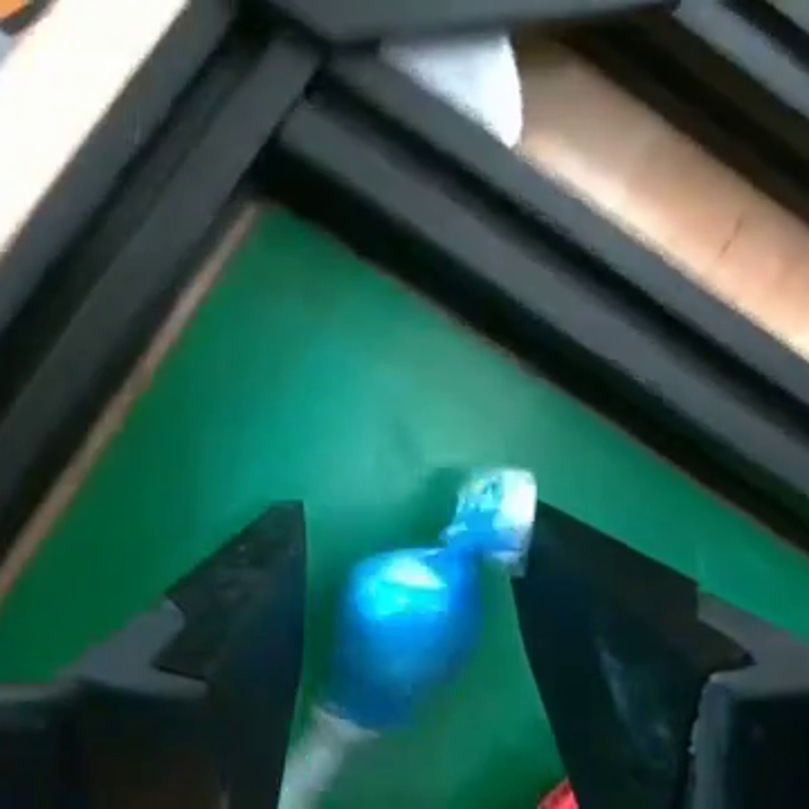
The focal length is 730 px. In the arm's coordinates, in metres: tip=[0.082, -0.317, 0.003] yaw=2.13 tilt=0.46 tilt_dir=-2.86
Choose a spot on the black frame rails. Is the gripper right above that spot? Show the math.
Black frame rails: at (517, 214)
Spot straight below the gripper: (419, 533)
Offset right in the image ≈ 0.014 m
Offset up in the image ≈ 0.048 m
Image right, in the arm's axes = (cos(yaw), sin(yaw)) = (cos(2.13), sin(2.13)) = (-0.531, 0.848)
Image up, in the arm's axes = (-sin(yaw), cos(yaw)) = (-0.848, -0.531)
Move = offset right × image right + offset up × image up = 0.014 × (-0.531, 0.848) + 0.048 × (-0.848, -0.531) = (-0.048, -0.014) m
New position = tip + move = (0.082, -0.317) + (-0.048, -0.014) = (0.034, -0.331) m
Distance to move = √((-0.048)² + (-0.014)²) = 0.050 m
Lined up (within 0.02 m)? 0.050 ≥ 0.02, so no
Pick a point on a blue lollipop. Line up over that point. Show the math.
Blue lollipop: at (403, 607)
Spot straight below the gripper: (419, 533)
Offset right in the image ≈ -0.004 m
Offset up in the image ≈ -0.009 m
Image right, in the arm's axes = (cos(yaw), sin(yaw)) = (cos(2.13), sin(2.13)) = (-0.531, 0.848)
Image up, in the arm's axes = (-sin(yaw), cos(yaw)) = (-0.848, -0.531)
Move = offset right × image right + offset up × image up = -0.004 × (-0.531, 0.848) + (-0.009) × (-0.848, -0.531) = (0.010, 0.001) m
New position = tip + move = (0.082, -0.317) + (0.010, 0.001) = (0.092, -0.316) m
Distance to move = √(0.010² + 0.001²) = 0.010 m
Lined up before moving (within 0.02 m)? 0.010 < 0.02, so yes
